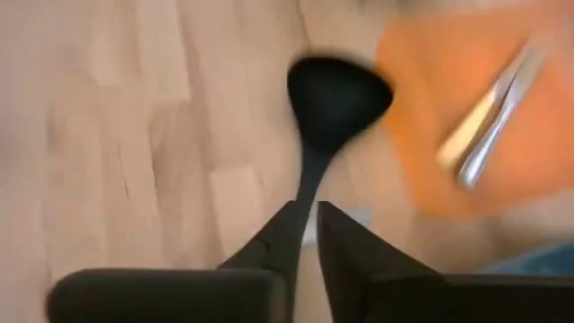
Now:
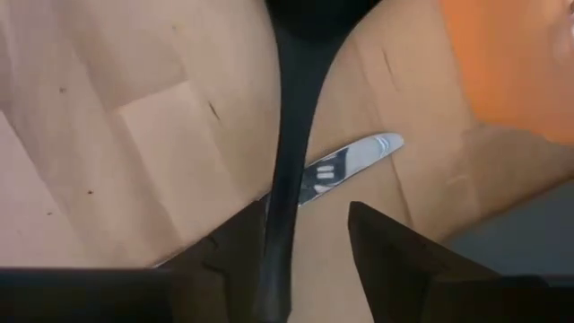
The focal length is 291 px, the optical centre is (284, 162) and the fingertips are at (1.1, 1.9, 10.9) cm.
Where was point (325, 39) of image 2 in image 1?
[327, 149]
